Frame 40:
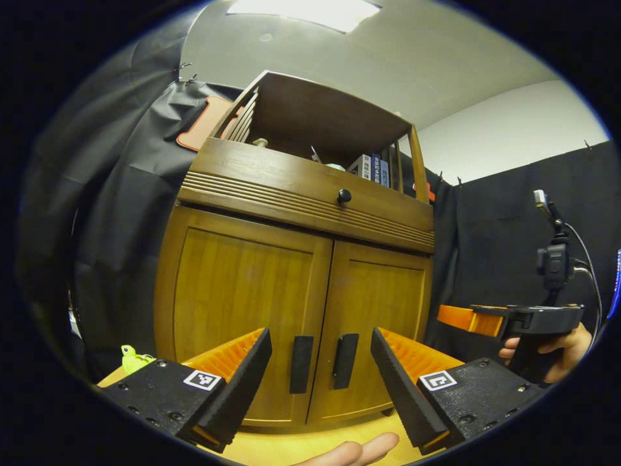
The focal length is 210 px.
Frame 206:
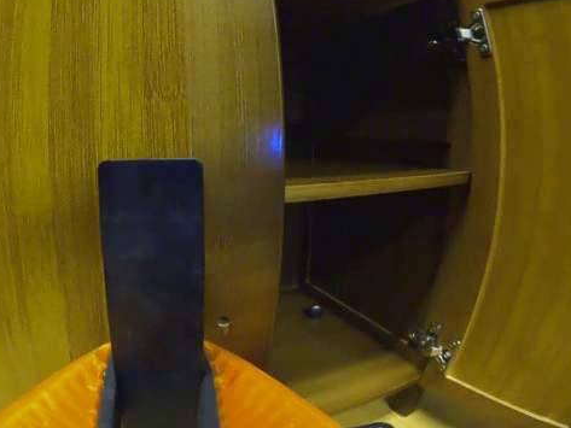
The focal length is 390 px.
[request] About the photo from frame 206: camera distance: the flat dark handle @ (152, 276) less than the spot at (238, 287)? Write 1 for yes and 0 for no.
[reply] 1
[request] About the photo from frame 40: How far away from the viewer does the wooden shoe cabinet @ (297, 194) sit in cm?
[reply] ~33.6cm
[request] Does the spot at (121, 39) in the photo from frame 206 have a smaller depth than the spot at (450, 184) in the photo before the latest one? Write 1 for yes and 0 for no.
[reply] 1
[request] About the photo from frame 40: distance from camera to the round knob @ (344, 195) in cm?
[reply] ~34.6cm
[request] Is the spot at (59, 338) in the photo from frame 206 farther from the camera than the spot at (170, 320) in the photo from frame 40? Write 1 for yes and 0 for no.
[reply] 0
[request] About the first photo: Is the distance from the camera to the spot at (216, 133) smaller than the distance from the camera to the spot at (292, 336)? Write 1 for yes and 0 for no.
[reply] 0
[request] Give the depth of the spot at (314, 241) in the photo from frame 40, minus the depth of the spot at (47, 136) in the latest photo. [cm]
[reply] 22.2cm
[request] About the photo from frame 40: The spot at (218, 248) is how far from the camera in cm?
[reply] ~27.6cm
